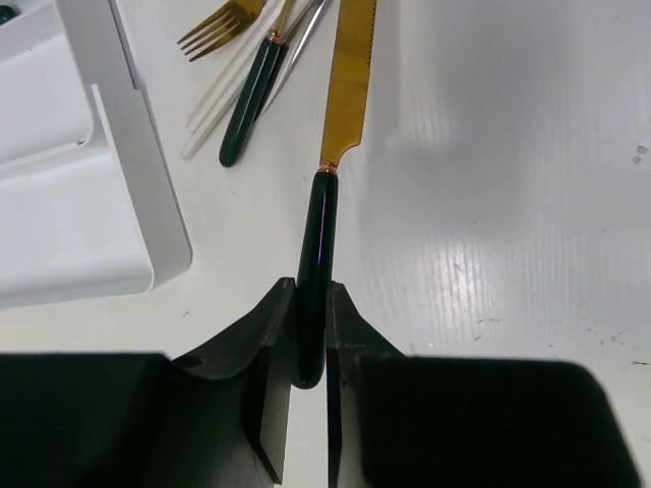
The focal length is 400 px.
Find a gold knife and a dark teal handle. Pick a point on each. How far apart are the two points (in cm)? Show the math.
Gold knife: pixel (353, 43), depth ≈ 15.9 cm
Dark teal handle: pixel (317, 253), depth ≈ 14.7 cm
Offset across the image ≈ 8.5 cm
Depth offset = 15.9 - 14.7 = 1.2 cm
Total distance = sqrt(offset across the image^2 + depth offset^2) = sqrt(8.5^2 + 1.2^2) = 8.6 cm
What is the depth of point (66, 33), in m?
0.227
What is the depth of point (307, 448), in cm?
32.0
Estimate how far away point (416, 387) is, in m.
0.032
